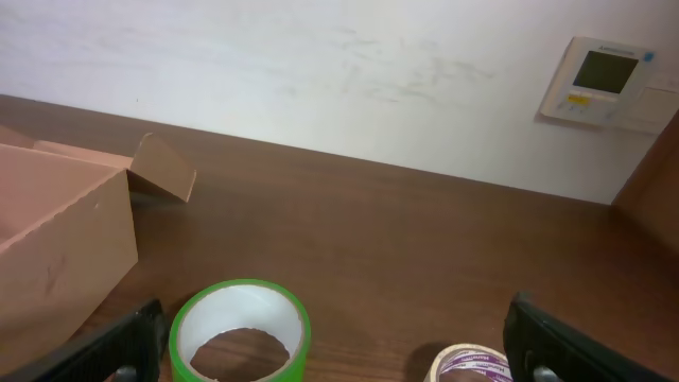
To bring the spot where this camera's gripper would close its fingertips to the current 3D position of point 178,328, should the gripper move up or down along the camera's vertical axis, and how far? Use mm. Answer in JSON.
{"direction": "down", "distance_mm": 51}

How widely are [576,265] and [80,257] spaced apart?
0.54 metres

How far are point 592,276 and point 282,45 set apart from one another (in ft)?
1.78

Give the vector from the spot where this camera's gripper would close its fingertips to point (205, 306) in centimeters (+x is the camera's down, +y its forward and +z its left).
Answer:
(4.7, 14.8, 9.2)

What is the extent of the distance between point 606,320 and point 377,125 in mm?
407

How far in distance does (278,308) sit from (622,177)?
0.68 meters

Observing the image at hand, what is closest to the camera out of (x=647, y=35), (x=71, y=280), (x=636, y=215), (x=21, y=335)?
(x=21, y=335)

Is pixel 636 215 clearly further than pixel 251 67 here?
Yes

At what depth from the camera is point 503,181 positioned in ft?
2.09

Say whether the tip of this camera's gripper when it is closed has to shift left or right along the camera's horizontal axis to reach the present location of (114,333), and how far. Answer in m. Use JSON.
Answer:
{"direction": "left", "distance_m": 0.048}

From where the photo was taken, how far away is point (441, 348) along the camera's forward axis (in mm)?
299

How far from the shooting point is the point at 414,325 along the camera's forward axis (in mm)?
316

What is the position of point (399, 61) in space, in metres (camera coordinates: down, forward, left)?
(-0.205, 0.545, -0.100)

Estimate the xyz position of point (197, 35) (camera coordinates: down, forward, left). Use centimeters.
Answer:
(-24.4, 54.0, 21.8)

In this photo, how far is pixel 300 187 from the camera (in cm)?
49.8

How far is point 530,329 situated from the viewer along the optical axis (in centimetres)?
8.2

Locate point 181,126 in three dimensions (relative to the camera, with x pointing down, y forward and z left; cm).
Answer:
(-11.3, 60.8, 27.3)

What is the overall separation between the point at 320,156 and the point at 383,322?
1.144 feet

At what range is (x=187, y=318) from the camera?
22.4 cm

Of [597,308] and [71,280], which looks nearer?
[71,280]

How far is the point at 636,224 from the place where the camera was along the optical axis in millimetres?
599

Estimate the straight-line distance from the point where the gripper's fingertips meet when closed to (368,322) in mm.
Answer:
233

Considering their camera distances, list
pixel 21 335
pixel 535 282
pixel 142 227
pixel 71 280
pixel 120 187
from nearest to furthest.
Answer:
pixel 21 335 < pixel 71 280 < pixel 120 187 < pixel 142 227 < pixel 535 282

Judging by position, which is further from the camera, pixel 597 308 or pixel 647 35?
pixel 647 35

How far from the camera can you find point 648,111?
0.56 meters

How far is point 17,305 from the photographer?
0.656 ft

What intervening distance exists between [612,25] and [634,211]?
0.34 metres
